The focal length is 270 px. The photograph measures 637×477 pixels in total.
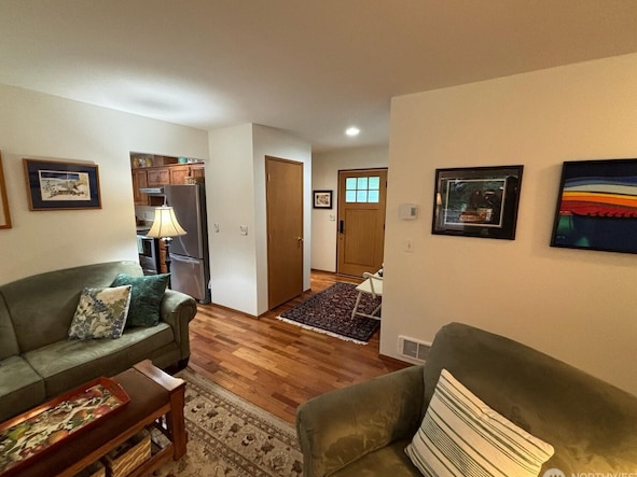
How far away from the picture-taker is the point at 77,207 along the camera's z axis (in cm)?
236

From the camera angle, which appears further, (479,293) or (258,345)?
(258,345)

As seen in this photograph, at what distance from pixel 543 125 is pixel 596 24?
0.60 metres

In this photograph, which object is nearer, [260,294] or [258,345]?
[258,345]

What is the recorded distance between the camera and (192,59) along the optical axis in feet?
5.29

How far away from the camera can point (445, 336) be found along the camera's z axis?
143cm

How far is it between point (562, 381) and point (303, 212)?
11.2 ft

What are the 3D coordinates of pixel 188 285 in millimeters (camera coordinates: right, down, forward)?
(-1913, 696, 3897)

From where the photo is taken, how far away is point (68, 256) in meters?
2.33

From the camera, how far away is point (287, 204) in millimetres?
3747

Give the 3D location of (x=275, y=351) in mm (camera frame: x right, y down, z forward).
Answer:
(-440, 1138, 2709)

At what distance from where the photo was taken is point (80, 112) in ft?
7.63

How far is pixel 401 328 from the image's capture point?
249 centimetres

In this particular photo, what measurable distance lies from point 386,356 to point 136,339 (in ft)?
7.09

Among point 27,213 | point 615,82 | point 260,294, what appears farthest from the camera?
point 260,294

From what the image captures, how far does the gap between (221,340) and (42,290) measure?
5.11ft

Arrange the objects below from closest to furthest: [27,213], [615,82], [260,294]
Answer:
1. [615,82]
2. [27,213]
3. [260,294]

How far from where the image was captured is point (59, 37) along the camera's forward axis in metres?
1.38

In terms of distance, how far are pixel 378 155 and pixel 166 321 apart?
12.9 ft

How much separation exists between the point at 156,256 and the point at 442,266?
3817mm

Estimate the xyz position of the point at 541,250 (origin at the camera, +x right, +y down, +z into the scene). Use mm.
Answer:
(1530, 84, 1930)

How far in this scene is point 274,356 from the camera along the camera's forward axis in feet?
8.59

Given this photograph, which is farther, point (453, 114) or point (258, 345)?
point (258, 345)
